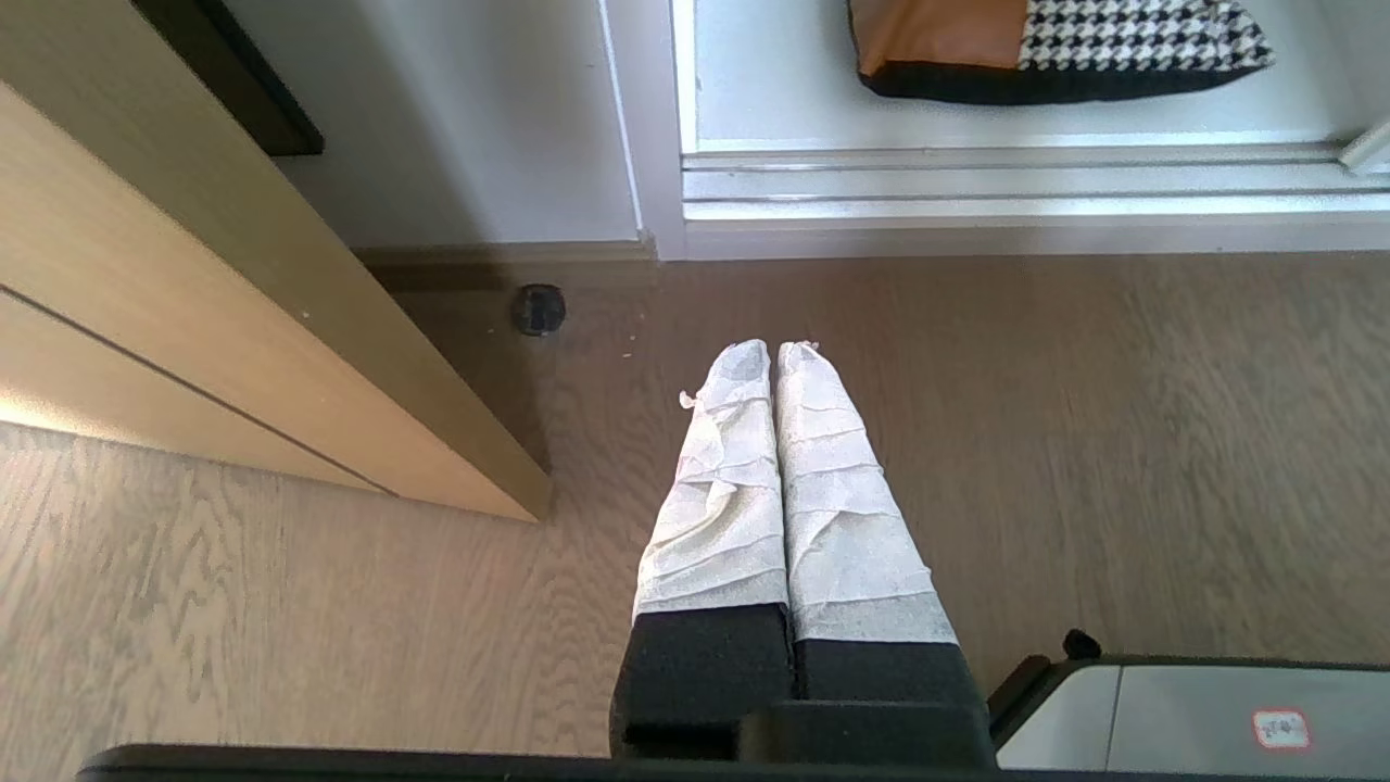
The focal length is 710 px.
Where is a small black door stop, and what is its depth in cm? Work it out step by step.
Location: (539, 308)
Endpoints: (510, 310), (566, 310)
Apparent size = 566 - 510 = 56 px
Real size ≈ 6.4 cm
Depth = focal length * real size / apparent size = 710 * 6.4 / 56 = 81.1 cm
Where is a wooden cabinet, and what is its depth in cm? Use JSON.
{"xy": [196, 326], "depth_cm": 31.5}
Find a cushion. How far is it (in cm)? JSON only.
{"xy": [1058, 48], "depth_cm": 72.2}
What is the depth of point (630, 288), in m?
0.83
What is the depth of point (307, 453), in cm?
56.9
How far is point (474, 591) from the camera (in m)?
0.71
